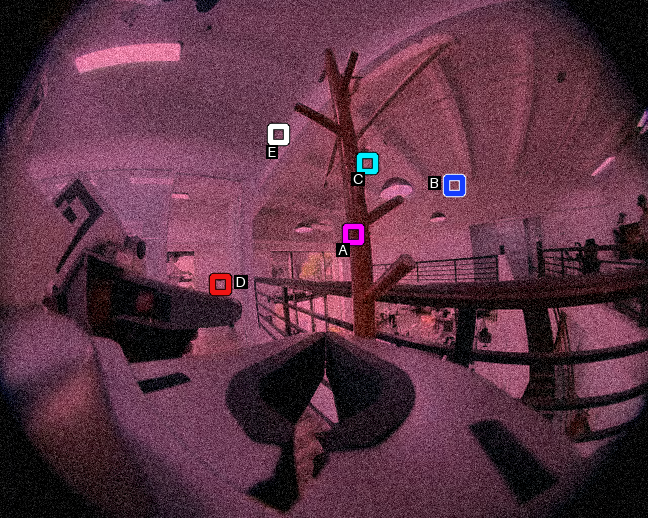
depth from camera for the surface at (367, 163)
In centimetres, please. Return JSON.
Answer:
{"result_cm": 331}
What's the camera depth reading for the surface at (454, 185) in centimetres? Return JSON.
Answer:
{"result_cm": 393}
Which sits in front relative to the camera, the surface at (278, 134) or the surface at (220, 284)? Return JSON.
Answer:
{"result": "surface at (278, 134)"}
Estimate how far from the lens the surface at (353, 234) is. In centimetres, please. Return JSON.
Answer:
{"result_cm": 21}
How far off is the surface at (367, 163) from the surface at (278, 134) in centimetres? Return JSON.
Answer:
{"result_cm": 256}
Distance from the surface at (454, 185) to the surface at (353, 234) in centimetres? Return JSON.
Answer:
{"result_cm": 610}
